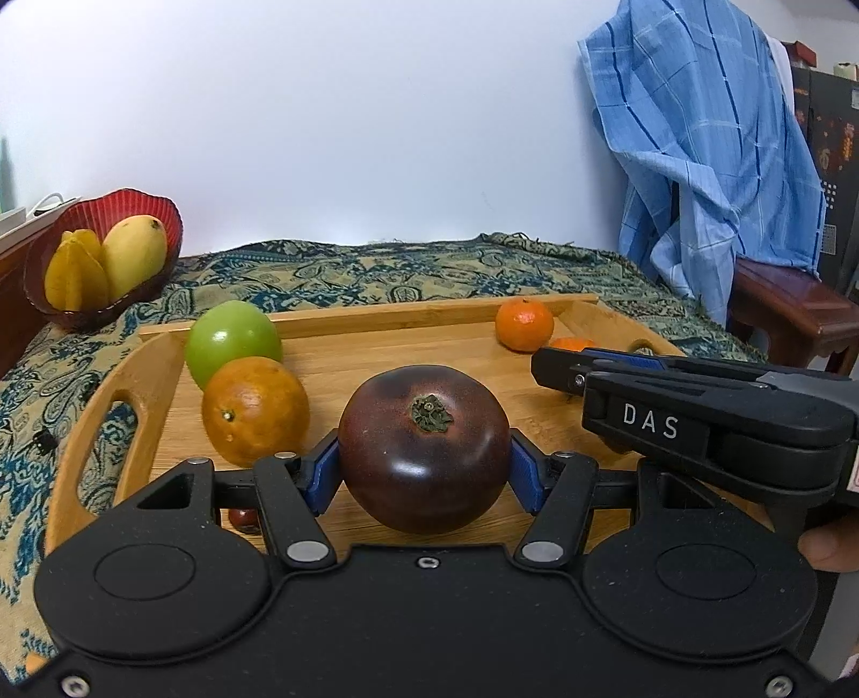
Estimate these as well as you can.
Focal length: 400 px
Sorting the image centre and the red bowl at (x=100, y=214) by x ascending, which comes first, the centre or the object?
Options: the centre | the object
the object
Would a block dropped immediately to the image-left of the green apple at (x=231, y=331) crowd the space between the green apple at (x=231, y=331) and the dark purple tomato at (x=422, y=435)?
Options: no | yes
no
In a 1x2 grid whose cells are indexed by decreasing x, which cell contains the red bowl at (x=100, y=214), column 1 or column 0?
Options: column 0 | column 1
column 1
